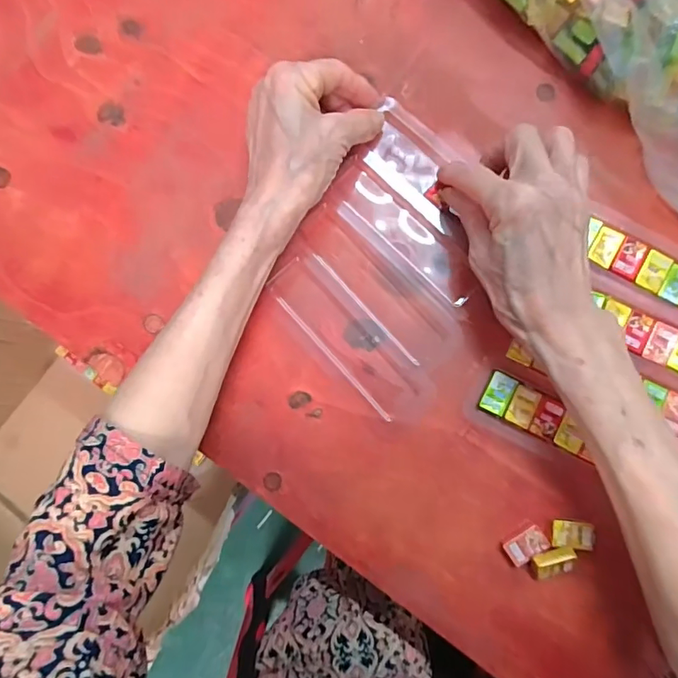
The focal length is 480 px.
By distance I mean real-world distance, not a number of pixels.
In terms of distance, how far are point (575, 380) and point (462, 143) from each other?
0.177 m

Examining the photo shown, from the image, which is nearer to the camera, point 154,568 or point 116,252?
point 154,568

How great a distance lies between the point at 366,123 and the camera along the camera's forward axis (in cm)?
31.2

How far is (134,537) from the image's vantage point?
0.257 meters

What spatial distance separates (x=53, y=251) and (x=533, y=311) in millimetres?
321

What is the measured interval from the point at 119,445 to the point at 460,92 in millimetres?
315

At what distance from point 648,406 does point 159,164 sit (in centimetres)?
34.6

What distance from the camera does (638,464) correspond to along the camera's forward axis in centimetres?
24.5

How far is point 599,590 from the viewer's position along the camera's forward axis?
0.995 feet

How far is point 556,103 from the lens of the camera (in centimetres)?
33.5

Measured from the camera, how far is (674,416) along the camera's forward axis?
12.02 inches

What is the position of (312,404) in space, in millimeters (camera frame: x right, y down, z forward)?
(-18, 44, 323)

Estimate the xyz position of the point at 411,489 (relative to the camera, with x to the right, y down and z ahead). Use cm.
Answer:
(4.7, 9.8, 31.3)

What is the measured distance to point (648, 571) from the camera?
0.252m

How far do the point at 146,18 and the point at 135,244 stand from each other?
170mm

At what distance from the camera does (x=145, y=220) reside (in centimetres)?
34.3

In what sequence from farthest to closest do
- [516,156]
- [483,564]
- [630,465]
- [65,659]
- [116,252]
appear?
[116,252] → [483,564] → [516,156] → [630,465] → [65,659]

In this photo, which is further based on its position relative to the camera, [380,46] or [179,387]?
[380,46]

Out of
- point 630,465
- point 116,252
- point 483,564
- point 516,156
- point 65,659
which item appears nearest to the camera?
point 65,659

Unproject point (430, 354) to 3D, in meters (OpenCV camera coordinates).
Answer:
(0.060, 0.010, 0.320)

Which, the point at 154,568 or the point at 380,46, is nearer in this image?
the point at 154,568

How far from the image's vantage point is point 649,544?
0.246 metres

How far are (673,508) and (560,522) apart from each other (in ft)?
0.250
